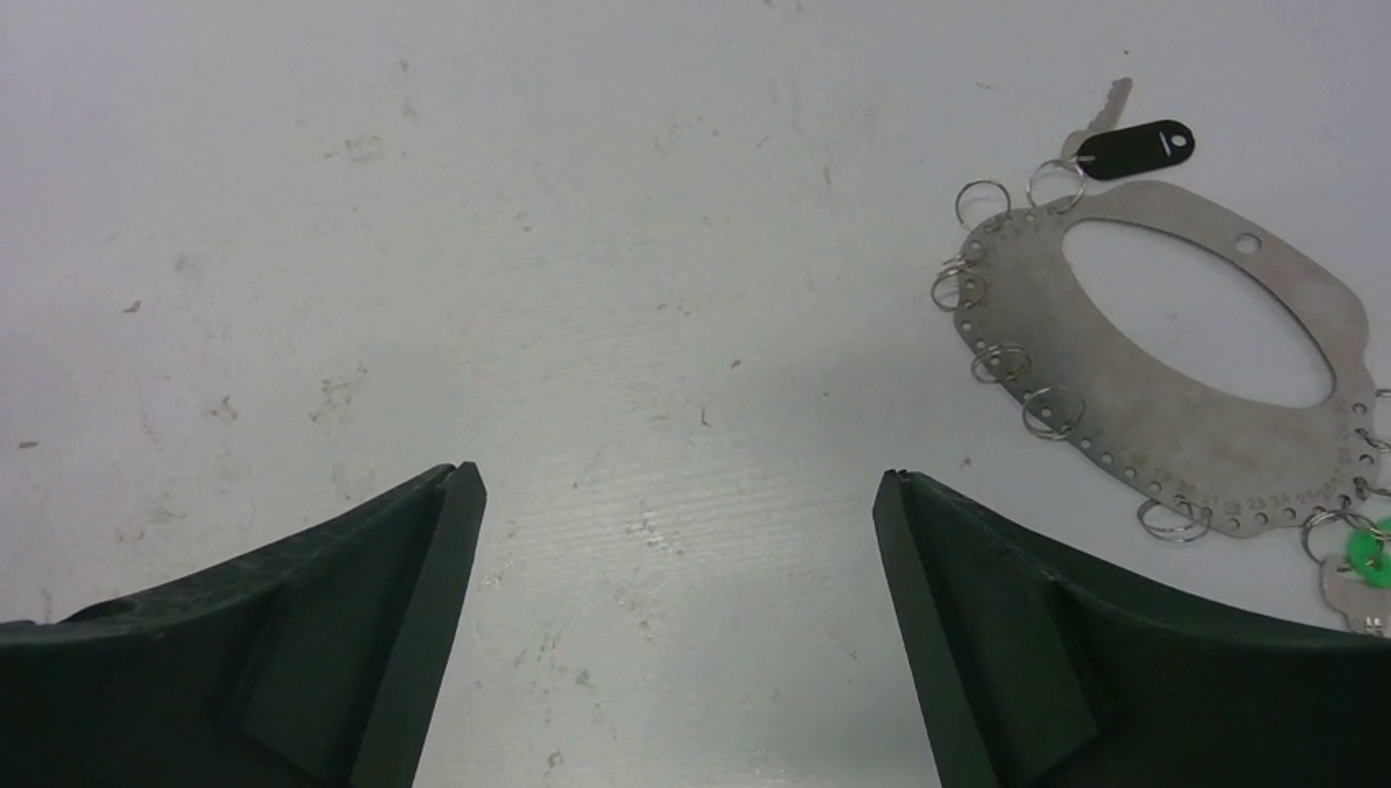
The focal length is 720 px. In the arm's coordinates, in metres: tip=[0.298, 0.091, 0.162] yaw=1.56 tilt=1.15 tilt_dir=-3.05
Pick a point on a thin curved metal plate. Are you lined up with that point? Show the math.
Thin curved metal plate: pixel (1262, 460)
Spot straight below the gripper: (761, 535)
Error right in the picture: about 0.195 m
Error up in the picture: about 0.025 m
Picture right, in the arm's axes = (cos(yaw), sin(yaw)) = (cos(1.56), sin(1.56)) = (0.011, 1.000)
Picture up, in the arm's axes = (-sin(yaw), cos(yaw)) = (-1.000, 0.011)
Move = error right * picture right + error up * picture up = 0.195 * (0.011, 1.000) + 0.025 * (-1.000, 0.011) = (-0.023, 0.195) m
New position = tip + move = (0.298, 0.091) + (-0.023, 0.195) = (0.275, 0.286) m
Length of the move = sqrt((-0.023)^2 + 0.195^2) = 0.196 m
Lined up (within 0.02 m)? 0.196 >= 0.02, so no
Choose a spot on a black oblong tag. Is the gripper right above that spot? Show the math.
Black oblong tag: pixel (1152, 146)
Spot straight below the gripper: (761, 535)
Error right in the picture: about 0.177 m
Error up in the picture: about 0.166 m
Picture right, in the arm's axes = (cos(yaw), sin(yaw)) = (cos(1.56), sin(1.56)) = (0.011, 1.000)
Picture up, in the arm's axes = (-sin(yaw), cos(yaw)) = (-1.000, 0.011)
Move = error right * picture right + error up * picture up = 0.177 * (0.011, 1.000) + 0.166 * (-1.000, 0.011) = (-0.164, 0.179) m
New position = tip + move = (0.298, 0.091) + (-0.164, 0.179) = (0.134, 0.270) m
Length of the move = sqrt((-0.164)^2 + 0.179^2) = 0.243 m
Lined up (within 0.02 m)? 0.243 >= 0.02, so no
